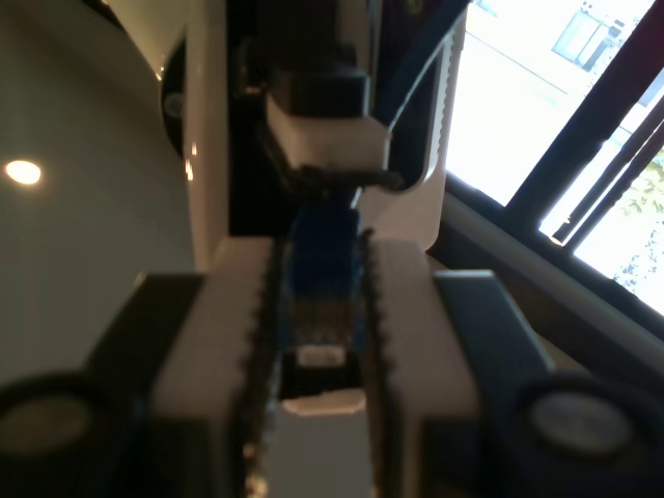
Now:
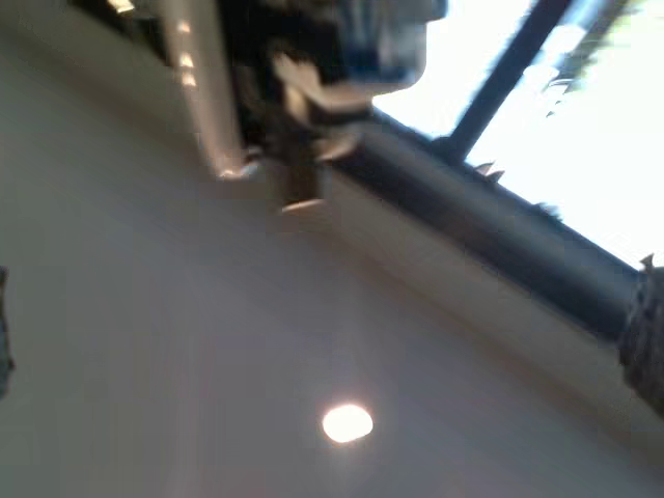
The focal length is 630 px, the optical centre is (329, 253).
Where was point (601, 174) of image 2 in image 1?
out of view
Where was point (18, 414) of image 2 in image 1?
hidden
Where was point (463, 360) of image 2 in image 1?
hidden
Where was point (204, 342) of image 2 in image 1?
hidden
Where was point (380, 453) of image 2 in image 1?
out of view
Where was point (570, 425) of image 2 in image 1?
out of view
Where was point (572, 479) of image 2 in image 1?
out of view
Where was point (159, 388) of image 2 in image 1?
hidden
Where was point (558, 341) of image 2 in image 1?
hidden
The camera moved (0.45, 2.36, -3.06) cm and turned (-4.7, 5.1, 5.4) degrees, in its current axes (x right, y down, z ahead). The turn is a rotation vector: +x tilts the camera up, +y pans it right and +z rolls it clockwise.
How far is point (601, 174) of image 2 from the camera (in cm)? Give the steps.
Same point in image 1: out of view, so can't triangulate
Depth ≈ 158.9 cm
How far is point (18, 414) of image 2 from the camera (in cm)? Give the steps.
Same point in image 1: hidden, so can't triangulate
Depth ≈ 122.0 cm
